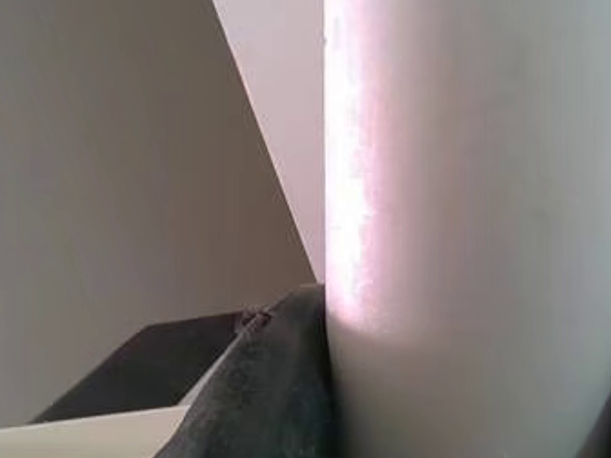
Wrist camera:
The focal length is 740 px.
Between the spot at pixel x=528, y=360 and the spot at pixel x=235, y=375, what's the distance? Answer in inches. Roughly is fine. The distance is about 1 in.
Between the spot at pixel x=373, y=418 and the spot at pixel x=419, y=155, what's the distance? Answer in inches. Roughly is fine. The distance is about 1 in.
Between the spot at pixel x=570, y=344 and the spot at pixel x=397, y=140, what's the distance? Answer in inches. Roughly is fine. The distance is about 1 in.
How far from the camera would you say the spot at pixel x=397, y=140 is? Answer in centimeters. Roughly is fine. Approximately 7 cm.
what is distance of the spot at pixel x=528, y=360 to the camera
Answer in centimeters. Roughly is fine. 7 cm.
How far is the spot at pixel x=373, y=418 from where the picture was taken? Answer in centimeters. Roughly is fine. Estimated at 7 cm.
